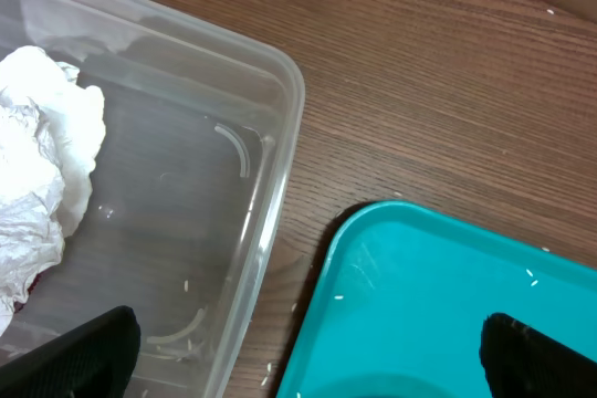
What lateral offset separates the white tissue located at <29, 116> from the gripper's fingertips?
left 14.6cm
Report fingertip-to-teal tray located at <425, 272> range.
18.7cm
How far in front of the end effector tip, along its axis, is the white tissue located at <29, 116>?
11.4cm
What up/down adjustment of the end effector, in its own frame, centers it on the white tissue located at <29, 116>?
up 3.0cm
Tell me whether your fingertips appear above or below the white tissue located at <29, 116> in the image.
below
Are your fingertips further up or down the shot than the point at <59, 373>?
up
